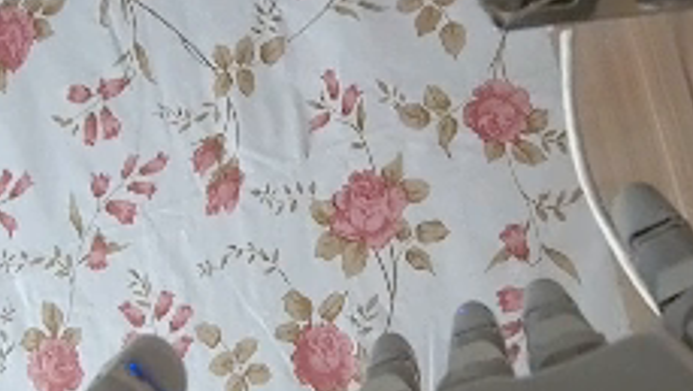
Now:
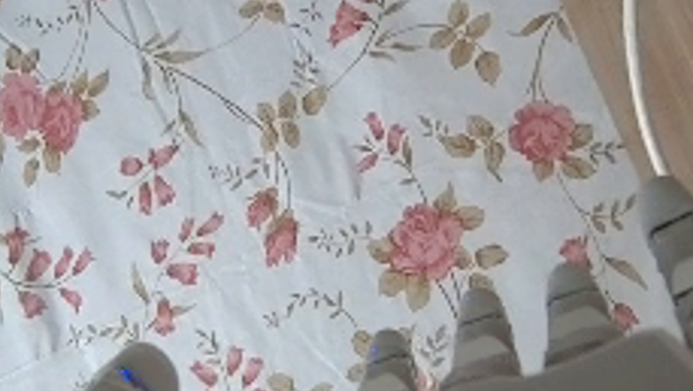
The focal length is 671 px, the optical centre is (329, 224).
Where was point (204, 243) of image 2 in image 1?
[145, 183]
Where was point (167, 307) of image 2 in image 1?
[102, 243]
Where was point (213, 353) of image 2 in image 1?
[143, 294]
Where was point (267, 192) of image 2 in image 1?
[215, 138]
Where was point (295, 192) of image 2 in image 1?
[242, 142]
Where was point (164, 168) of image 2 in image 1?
[113, 100]
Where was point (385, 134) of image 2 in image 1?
[341, 94]
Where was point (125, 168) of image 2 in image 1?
[73, 95]
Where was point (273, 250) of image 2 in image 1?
[215, 198]
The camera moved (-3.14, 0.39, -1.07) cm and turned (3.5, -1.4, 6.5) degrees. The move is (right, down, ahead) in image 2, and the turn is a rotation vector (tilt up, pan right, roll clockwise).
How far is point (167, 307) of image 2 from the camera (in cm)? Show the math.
In image 1: (102, 243)
Lens distortion: small
Corrected for the turn = (102, 243) rotated by (-3.5, 1.4, -6.5) degrees = (125, 308)
Disparity in x = 125 - 167 = -42 px
Pixels from centre = 125 - 329 = -204 px
Depth = (focal length × move right - pixels from centre × move ahead) / disparity = (671 × (-3.14) - (-204) × (-1.07)) / (-42) = (-2106.94 - 218.28) / (-42) = -2325.22 / (-42) = 55.4 cm
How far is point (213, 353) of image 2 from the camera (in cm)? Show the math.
In image 1: (143, 294)
Lens distortion: small, but non-square pixels can throw off triangulation
Depth by eye ≈ 54.6 cm
